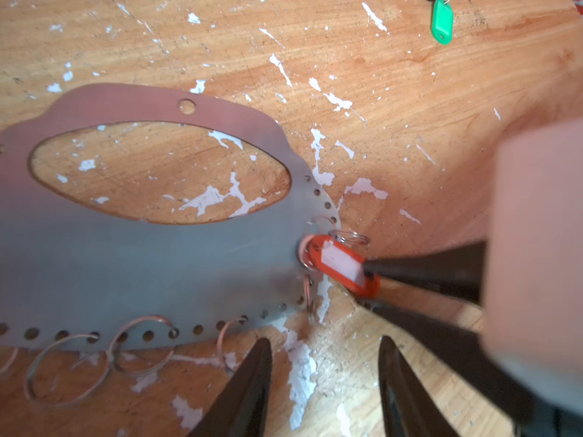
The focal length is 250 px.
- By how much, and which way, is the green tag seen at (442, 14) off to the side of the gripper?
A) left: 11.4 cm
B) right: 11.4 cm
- B) right: 11.4 cm
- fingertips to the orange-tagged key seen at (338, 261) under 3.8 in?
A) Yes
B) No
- A) Yes
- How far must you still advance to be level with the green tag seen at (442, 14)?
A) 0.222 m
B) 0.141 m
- A) 0.222 m
